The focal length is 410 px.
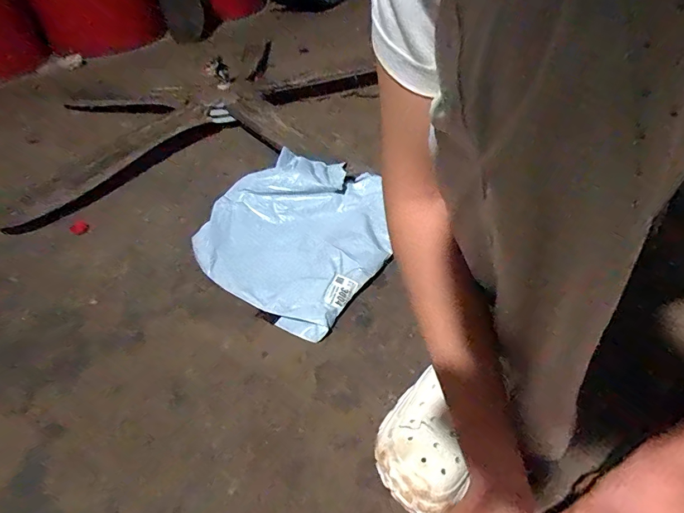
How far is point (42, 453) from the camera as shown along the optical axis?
53.8 cm

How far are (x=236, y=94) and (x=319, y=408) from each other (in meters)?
0.981

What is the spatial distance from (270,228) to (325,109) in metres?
0.726

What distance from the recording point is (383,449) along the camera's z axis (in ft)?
1.532

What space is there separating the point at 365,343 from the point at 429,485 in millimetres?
241

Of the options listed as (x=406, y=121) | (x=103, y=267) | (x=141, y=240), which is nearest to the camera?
(x=406, y=121)

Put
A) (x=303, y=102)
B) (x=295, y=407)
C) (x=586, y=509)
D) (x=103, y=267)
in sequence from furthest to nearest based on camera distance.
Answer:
(x=303, y=102) > (x=103, y=267) > (x=295, y=407) > (x=586, y=509)

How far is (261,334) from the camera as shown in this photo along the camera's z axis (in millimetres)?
659

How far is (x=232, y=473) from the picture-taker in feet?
1.674

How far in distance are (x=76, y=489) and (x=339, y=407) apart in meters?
0.336

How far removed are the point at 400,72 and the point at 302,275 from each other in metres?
0.478

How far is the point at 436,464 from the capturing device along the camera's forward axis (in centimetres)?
42.7

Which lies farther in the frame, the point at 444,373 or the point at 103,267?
the point at 103,267

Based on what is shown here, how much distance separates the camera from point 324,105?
137.3cm

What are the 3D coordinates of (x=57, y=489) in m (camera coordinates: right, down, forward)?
(-0.349, 0.286, 0.506)

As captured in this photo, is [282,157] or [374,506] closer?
[374,506]

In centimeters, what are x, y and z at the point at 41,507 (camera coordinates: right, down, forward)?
(-35.8, 29.8, 49.1)

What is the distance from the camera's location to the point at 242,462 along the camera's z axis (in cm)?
51.9

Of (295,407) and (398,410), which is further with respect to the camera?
(295,407)

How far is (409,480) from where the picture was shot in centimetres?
42.4

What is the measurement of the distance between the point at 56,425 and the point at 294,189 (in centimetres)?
53.2

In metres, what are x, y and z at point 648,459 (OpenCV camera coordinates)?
(0.243, 0.162, 0.328)

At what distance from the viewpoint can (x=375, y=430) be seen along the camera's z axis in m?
0.530
